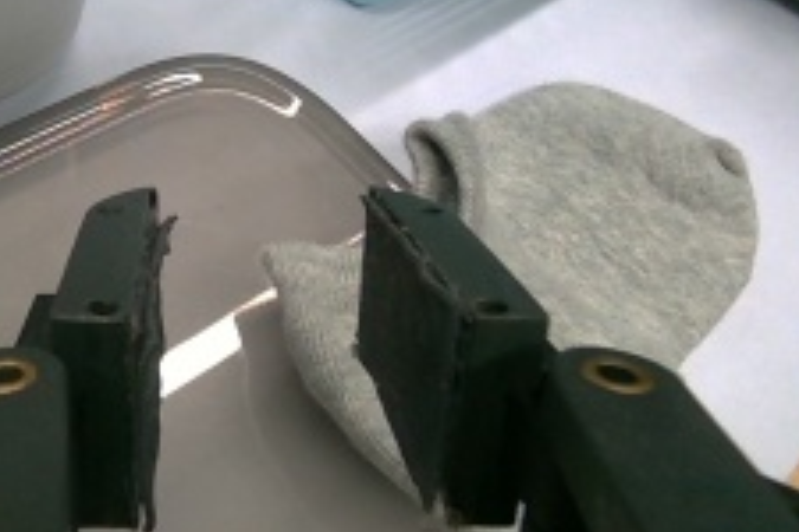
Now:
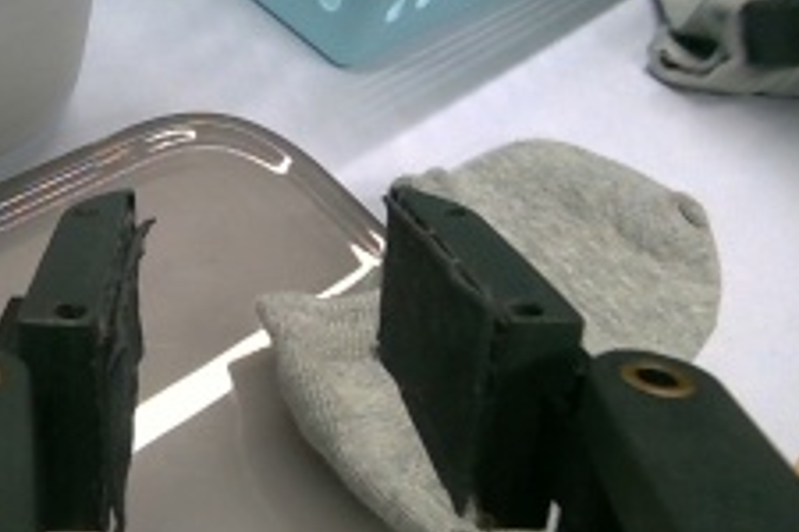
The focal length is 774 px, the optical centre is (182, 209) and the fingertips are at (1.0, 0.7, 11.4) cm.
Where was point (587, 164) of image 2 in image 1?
[618, 108]
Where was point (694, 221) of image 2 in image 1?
[731, 168]
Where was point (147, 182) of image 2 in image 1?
[153, 127]
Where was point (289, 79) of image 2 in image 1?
[303, 20]
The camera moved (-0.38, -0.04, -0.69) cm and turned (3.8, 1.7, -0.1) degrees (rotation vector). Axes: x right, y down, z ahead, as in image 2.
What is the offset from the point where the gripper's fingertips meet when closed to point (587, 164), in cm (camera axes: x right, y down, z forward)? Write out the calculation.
Match in image 1: (618, 108)
Lens distortion: small
Without the rotation = (618, 108) rotated by (-3.8, -1.7, 0.1) degrees = (586, 162)
Shift in y = 162 − 164 = -2 px, too small to triangulate
Estimated depth ≈ 22.1 cm
Right of the camera = (x − centre x) × depth ÷ focal length = (587 − 182) × 22.1 ÷ 774 = 11.6 cm
Down from the camera = (y − centre y) × depth ÷ focal length = (164 − 209) × 22.1 ÷ 774 = -1.3 cm
From the fingertips = (right, down, depth) − fingertips = (11.6, -1.3, 22.1) − (1.0, 0.7, 11.4) = (10.6, -2.0, 10.7) cm
Would closing now pinch that exact spot? no
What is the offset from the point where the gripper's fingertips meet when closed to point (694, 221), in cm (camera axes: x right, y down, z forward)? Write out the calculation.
Match in image 1: (731, 168)
Lens distortion: small
Without the rotation = (731, 168) rotated by (-3.8, -1.7, 0.1) degrees = (697, 221)
Shift in x = 697 − 694 = 3 px, too small to triangulate
Estimated depth ≈ 21.3 cm
Right of the camera = (x − centre x) × depth ÷ focal length = (694 − 182) × 21.3 ÷ 774 = 14.1 cm
Down from the camera = (y − centre y) × depth ÷ focal length = (221 − 209) × 21.3 ÷ 774 = 0.3 cm
From the fingertips = (right, down, depth) − fingertips = (14.1, 0.3, 21.3) − (1.0, 0.7, 11.4) = (13.1, -0.4, 9.9) cm
Would closing now pinch that exact spot? no
